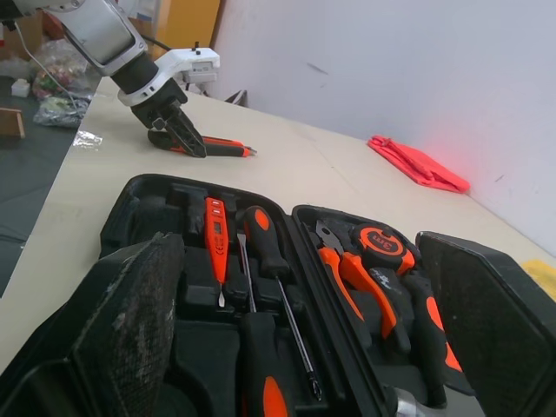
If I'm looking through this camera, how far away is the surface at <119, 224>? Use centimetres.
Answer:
Around 24.0 cm.
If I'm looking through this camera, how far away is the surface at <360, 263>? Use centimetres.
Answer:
Around 30.5 cm.
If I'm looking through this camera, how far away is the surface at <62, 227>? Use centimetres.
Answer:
Around 26.1 cm.
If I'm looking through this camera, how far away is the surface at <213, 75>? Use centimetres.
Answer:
Around 42.8 cm.
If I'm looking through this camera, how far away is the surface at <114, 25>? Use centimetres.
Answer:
Around 33.9 cm.
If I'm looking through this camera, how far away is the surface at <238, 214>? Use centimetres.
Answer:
Around 32.3 cm.
